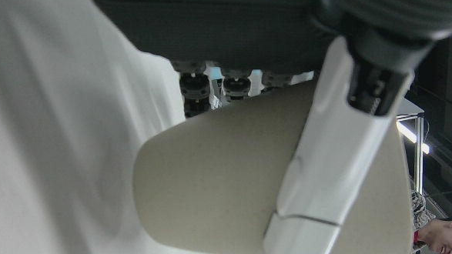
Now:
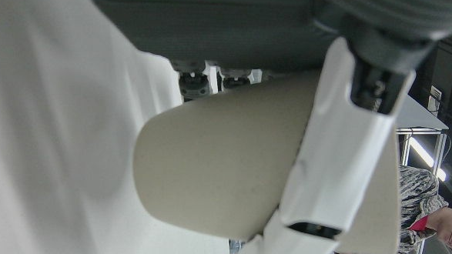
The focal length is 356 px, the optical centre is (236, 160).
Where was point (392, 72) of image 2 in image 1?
on the gripper
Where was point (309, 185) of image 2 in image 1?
moved
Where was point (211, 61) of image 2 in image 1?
on the gripper
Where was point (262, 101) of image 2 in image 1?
moved
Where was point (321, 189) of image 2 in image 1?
moved
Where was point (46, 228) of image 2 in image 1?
out of view
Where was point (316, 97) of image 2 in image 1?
on the gripper
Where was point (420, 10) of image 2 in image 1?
on the gripper
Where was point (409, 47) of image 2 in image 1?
on the gripper
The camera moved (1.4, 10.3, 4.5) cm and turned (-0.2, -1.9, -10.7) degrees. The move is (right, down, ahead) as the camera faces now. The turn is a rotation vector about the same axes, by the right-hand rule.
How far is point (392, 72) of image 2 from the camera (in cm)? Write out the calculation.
In image 1: it moves with the camera, so can't triangulate
Estimated depth ≈ 7.0 cm
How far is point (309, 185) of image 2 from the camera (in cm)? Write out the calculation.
In image 1: it moved, so can't triangulate
Estimated depth ≈ 8.3 cm
